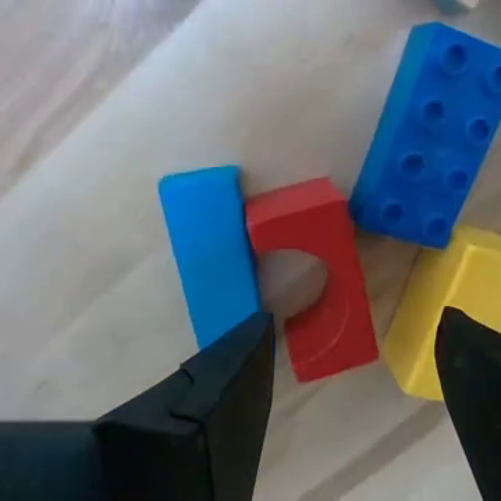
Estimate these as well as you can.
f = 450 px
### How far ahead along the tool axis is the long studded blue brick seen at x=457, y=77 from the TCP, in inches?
1.6 in

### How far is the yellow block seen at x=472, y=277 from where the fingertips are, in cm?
5.7 cm

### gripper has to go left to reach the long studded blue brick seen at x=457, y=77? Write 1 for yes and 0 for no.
0

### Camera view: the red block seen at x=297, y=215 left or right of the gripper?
left

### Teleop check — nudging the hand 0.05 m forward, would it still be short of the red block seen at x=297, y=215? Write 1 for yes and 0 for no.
0

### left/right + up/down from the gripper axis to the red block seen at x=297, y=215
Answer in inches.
left by 0.6 in, up by 0.9 in

